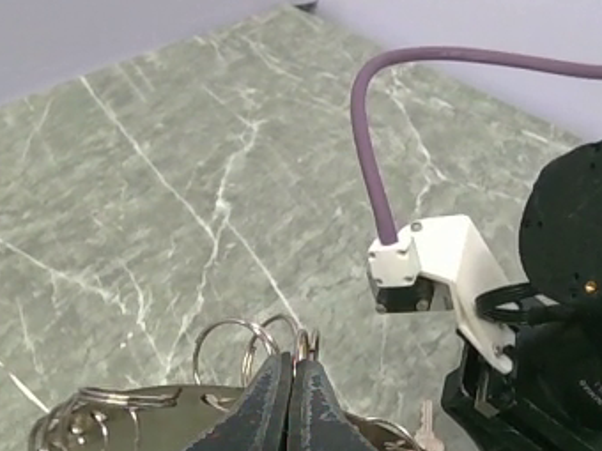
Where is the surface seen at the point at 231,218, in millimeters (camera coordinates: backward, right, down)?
(-610, -60, -5)

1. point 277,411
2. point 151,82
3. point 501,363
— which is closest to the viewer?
point 277,411

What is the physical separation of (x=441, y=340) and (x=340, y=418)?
422mm

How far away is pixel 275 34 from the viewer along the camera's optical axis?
2.942 ft

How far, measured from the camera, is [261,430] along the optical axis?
0.327 feet

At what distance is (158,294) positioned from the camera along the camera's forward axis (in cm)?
53.3

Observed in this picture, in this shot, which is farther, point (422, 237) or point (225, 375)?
point (225, 375)

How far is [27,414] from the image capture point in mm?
443

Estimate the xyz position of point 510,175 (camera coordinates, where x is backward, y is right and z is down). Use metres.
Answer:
(-0.690, 0.209, -0.049)

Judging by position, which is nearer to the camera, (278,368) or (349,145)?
(278,368)

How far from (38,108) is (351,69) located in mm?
351

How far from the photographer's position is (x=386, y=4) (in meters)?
0.919

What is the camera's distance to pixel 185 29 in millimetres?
866

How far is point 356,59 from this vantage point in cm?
86.1

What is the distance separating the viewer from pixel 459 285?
0.295m

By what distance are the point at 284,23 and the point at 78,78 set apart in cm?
28.1

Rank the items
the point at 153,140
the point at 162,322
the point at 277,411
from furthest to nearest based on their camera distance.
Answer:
the point at 153,140 → the point at 162,322 → the point at 277,411

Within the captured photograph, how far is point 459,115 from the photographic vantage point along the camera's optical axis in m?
0.773

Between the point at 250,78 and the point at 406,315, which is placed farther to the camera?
the point at 250,78

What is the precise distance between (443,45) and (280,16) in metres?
0.216

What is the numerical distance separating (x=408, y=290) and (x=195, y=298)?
0.858 ft

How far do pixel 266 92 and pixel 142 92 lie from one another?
133 mm

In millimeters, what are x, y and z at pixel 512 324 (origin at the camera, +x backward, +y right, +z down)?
(-307, 96, 45)
